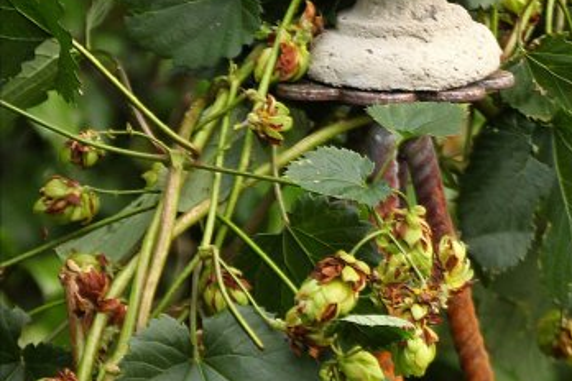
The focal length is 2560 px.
Query: How far does the stone pedestal base located at column 405, row 59 sit from the spot at pixel column 339, row 64 in centimeters? A rough figure will do.
Result: 3 centimetres
Query: The stone pedestal base — depth in centimeters? A rough figure will do.
Result: 130 centimetres
Query: If I'm looking through this camera, how far away is the spot at pixel column 383, row 79 in centimeters? A rough figure will do.
Result: 130 centimetres
Query: How far does the camera sit from the spot at pixel column 87, row 299 in centimeters? A rough figure will do.
Result: 123 centimetres
Query: quick q: the spot at pixel column 339, row 64 under 300 centimetres from the cam?
Result: Yep
Query: From the camera's point of view, is the spot at pixel column 367, row 86 more than 50 centimetres away?
Result: Yep
